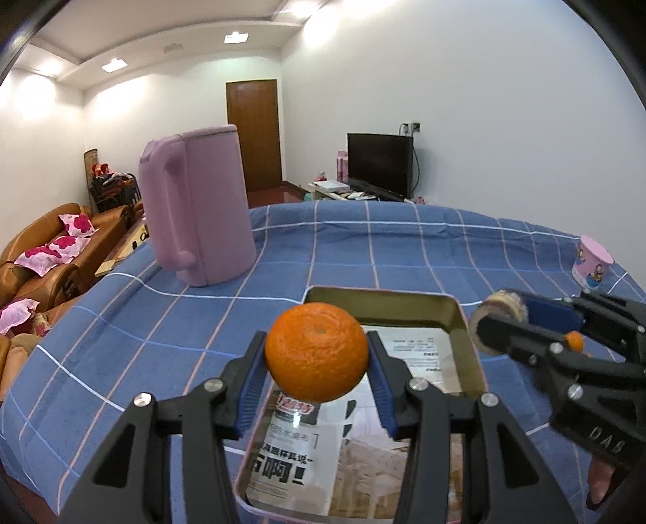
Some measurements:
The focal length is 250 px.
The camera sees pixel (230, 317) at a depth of 0.9 ft.
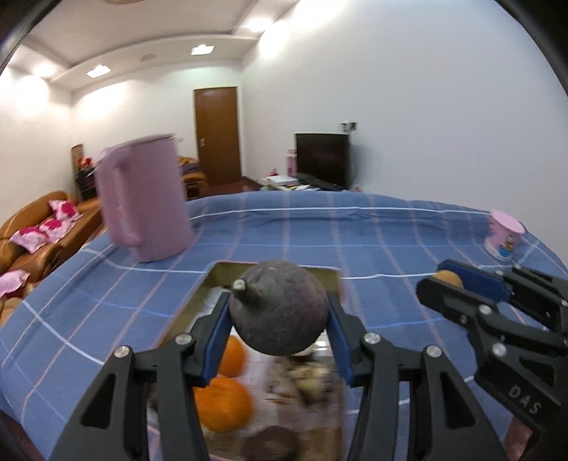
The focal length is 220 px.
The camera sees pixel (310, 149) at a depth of 6.1 ft.
